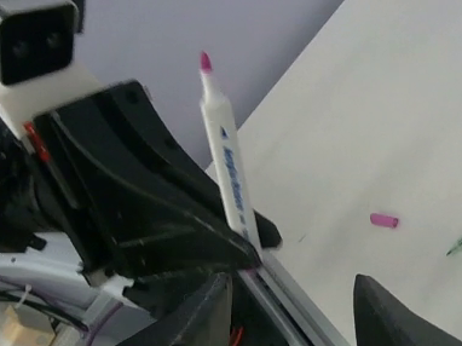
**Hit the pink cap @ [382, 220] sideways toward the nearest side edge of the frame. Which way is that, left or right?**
Right

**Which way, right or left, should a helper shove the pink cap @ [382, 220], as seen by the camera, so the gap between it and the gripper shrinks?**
Left

